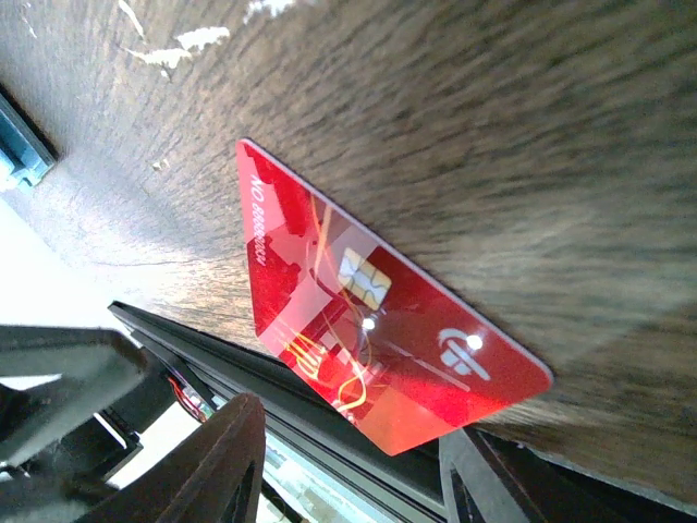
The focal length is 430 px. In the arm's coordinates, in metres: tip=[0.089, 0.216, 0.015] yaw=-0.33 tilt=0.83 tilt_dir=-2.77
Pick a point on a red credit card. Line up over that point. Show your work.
Red credit card: pixel (412, 365)
Spot straight below the gripper: (366, 398)
Error right in the image ≈ 0.008 m
Error up in the image ≈ 0.028 m
Image right, in the arm's axes = (cos(yaw), sin(yaw)) = (cos(-0.33), sin(-0.33)) = (0.946, -0.324)
Image up, in the arm's axes = (-sin(yaw), cos(yaw)) = (0.324, 0.946)
Move = error right × image right + error up × image up = 0.008 × (0.946, -0.324) + 0.028 × (0.324, 0.946) = (0.017, 0.024) m
New position = tip + move = (0.089, 0.216) + (0.017, 0.024) = (0.106, 0.240) m
Distance to move = √(0.017² + 0.024²) = 0.029 m
Lined up before moving (within 0.02 m)? 0.029 ≥ 0.02, so no
